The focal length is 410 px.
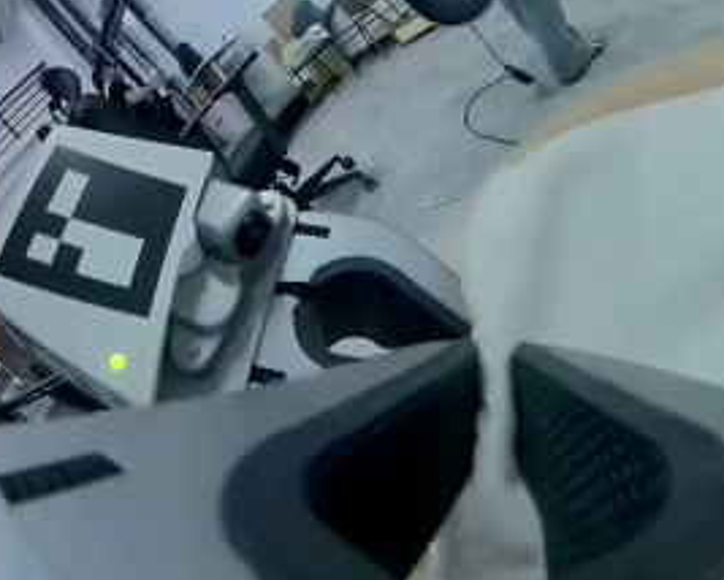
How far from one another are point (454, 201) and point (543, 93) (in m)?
0.471

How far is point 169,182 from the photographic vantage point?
0.515 feet

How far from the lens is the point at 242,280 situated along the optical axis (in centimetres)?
16.5

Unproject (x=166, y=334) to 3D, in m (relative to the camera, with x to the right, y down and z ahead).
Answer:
(-0.066, 0.017, 0.149)

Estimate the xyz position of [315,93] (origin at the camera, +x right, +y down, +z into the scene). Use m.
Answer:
(-0.500, -1.739, 3.568)

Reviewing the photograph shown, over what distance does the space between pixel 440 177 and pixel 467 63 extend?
0.814 metres

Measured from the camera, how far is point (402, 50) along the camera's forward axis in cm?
268.7

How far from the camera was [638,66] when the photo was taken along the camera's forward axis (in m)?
0.811

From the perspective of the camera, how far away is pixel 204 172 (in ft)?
0.523

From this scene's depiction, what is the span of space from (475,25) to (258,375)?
7.849 ft

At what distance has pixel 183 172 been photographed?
15.9 cm

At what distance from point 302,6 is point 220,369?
3.841 m

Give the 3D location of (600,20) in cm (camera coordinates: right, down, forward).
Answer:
(79.6, -91.9, 103.8)

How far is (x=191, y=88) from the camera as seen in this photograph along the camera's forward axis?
3751 mm

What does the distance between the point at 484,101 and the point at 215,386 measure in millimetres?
1500

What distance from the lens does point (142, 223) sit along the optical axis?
0.498 ft

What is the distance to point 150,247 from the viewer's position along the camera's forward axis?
0.150 m

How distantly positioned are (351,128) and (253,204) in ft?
7.787
